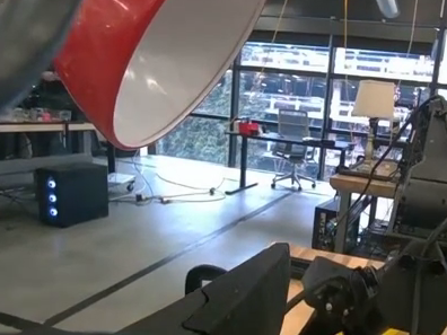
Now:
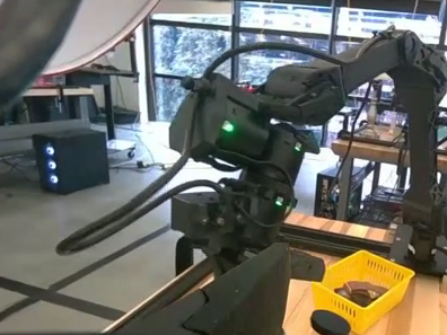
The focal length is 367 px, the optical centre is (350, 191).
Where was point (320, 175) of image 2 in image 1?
[317, 208]
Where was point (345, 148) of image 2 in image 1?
[343, 182]
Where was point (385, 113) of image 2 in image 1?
[381, 148]
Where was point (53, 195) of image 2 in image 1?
[51, 228]
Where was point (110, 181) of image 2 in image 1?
[108, 214]
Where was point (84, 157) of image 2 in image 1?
[85, 190]
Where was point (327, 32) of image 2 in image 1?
[325, 70]
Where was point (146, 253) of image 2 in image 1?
[143, 286]
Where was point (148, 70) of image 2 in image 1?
hidden
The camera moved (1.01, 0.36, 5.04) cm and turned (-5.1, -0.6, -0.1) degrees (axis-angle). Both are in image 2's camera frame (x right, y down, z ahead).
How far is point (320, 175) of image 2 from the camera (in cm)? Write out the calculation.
Same point in image 1: (317, 208)
Lens distortion: small
Without the rotation = (317, 208) rotated by (5.1, 0.6, 0.1) degrees = (321, 175)
Shift in x = 321 - 320 = 1 px, too small to triangulate
Estimated depth ≈ 269.9 cm
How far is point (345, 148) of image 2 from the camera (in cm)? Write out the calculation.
Same point in image 1: (343, 182)
Lens distortion: small
Without the rotation = (343, 182) rotated by (5.1, 0.6, 0.1) degrees = (347, 149)
Shift in x = 347 - 345 = 2 px, too small to triangulate
Estimated depth ≈ 202.7 cm
